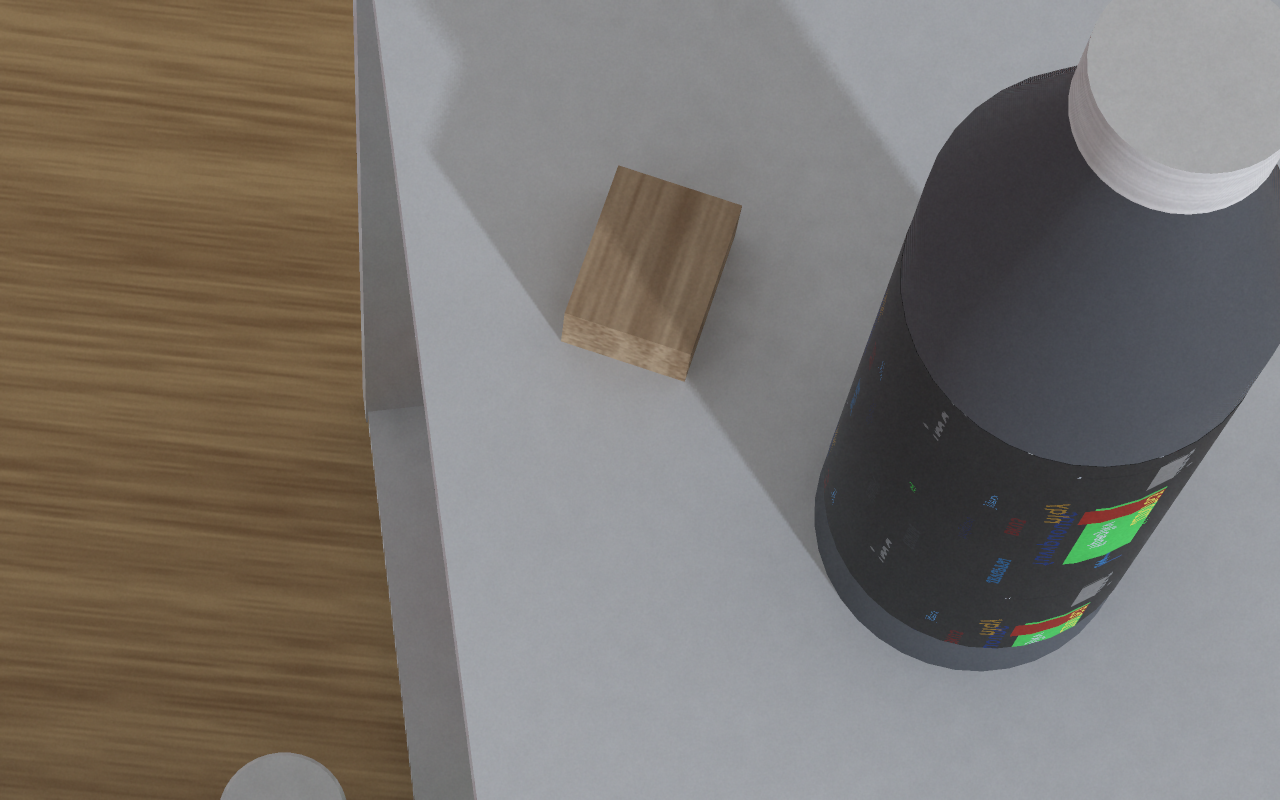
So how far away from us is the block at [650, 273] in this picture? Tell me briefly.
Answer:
Close to 60.3 cm.
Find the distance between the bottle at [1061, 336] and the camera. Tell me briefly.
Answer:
46.4 cm.
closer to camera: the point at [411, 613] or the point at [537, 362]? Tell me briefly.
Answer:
Going with the point at [537, 362].
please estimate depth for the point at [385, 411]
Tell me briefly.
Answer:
About 94.0 cm.
